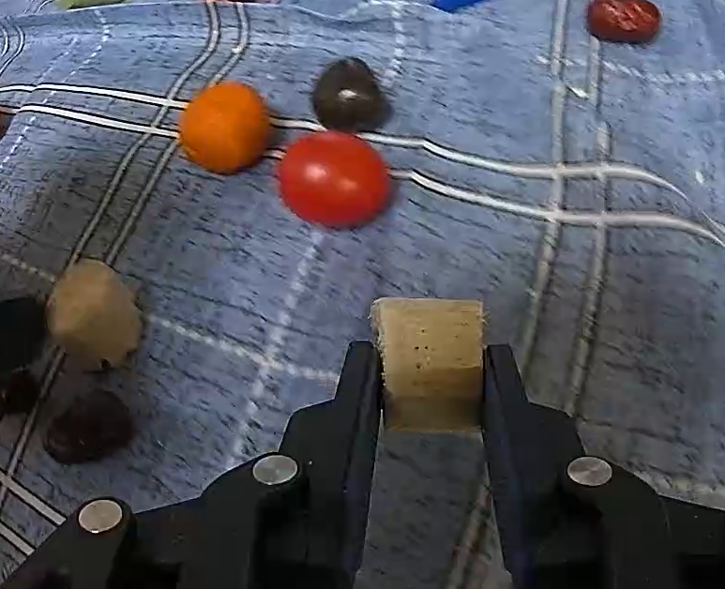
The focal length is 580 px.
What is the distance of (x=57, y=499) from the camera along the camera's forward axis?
14.7 cm

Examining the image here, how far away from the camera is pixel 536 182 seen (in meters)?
0.170

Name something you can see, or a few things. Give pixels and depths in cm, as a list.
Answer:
- tan block (430, 359): 11.2 cm

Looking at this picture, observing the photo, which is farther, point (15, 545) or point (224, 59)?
point (224, 59)

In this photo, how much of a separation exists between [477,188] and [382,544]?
10.8 centimetres

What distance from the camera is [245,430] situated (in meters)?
0.150

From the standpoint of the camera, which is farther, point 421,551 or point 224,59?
point 224,59

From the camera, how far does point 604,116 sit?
178 millimetres

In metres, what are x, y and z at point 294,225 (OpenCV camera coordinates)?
(-0.021, -0.021, 0.179)

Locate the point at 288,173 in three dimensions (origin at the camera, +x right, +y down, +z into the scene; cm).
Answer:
(-2.2, -3.4, 16.2)

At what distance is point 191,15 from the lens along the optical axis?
231 mm

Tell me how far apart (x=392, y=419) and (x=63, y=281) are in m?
0.109

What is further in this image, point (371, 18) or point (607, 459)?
point (371, 18)

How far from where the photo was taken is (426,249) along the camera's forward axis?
0.167 meters

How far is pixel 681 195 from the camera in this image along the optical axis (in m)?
0.153

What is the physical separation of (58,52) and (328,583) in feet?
0.949

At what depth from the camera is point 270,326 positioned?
163 mm

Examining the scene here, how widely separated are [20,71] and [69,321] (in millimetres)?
190
